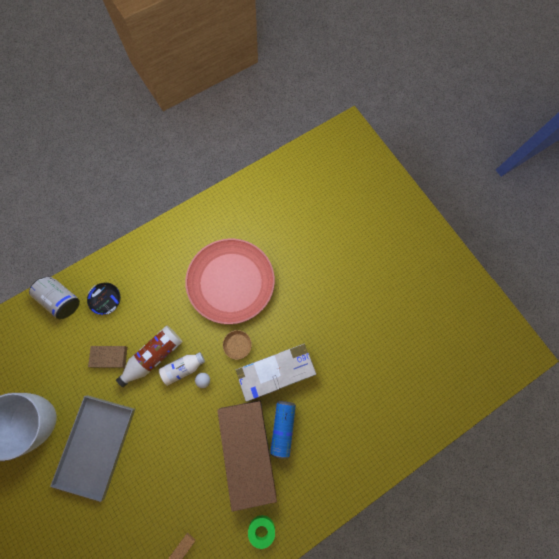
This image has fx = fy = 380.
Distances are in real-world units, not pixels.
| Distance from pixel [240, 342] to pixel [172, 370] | 0.194 m |
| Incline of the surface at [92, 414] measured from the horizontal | 0° |
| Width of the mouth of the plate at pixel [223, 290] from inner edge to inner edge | 0.243 m |
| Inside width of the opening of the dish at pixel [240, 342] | 0.076 m |
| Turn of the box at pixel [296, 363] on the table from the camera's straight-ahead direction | 65° |
